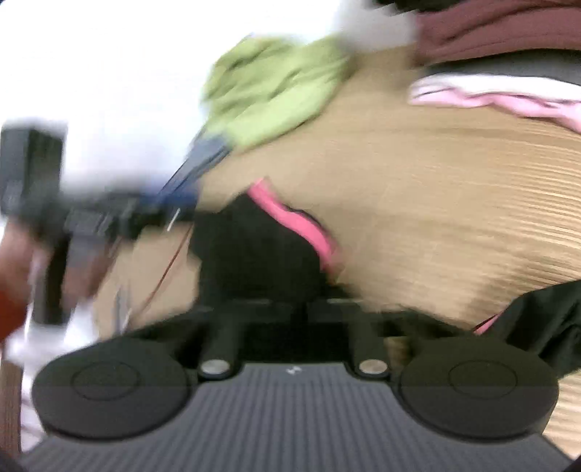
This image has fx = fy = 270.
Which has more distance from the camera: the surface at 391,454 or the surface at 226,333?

The surface at 226,333.

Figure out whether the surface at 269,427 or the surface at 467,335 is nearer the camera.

The surface at 269,427.

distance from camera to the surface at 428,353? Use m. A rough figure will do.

~0.06 m.

